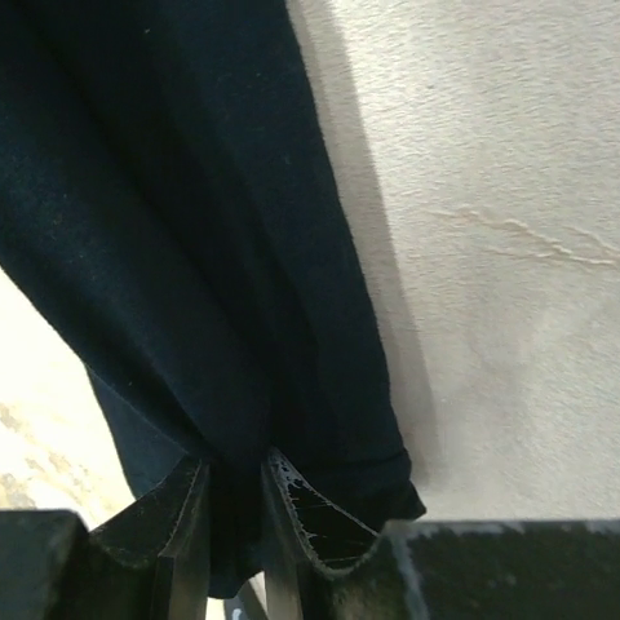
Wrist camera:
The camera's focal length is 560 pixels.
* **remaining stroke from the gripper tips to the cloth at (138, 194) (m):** 0.036
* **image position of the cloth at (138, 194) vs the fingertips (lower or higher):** higher
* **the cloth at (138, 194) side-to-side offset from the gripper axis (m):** left 0.022
